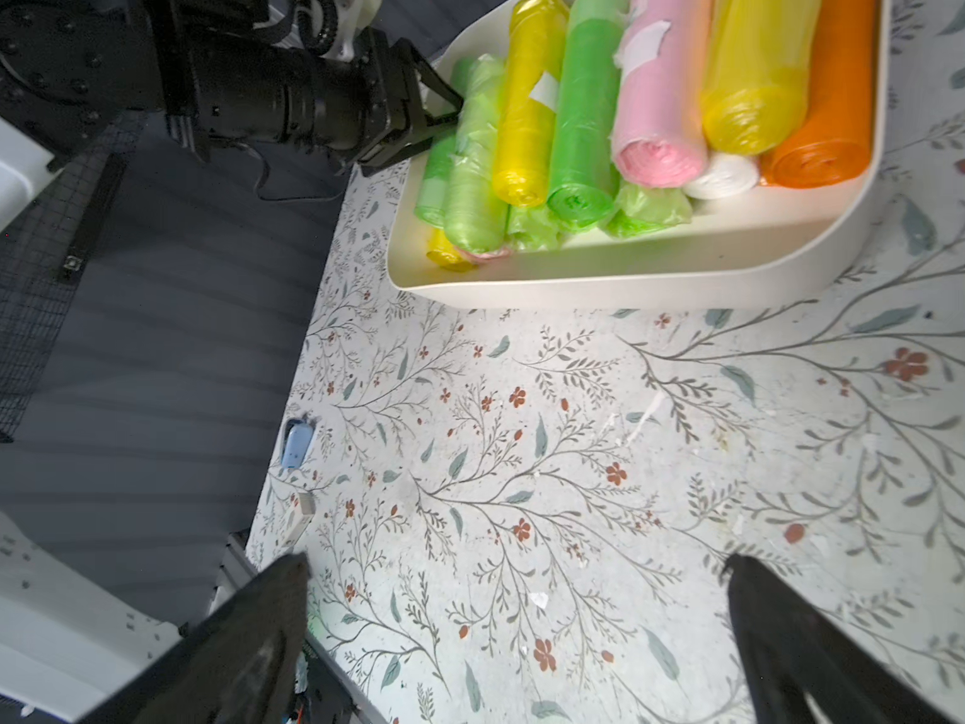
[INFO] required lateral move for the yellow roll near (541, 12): Right
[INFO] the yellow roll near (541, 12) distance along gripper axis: 33 cm
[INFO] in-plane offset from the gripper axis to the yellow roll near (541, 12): Right 1 cm / up 15 cm
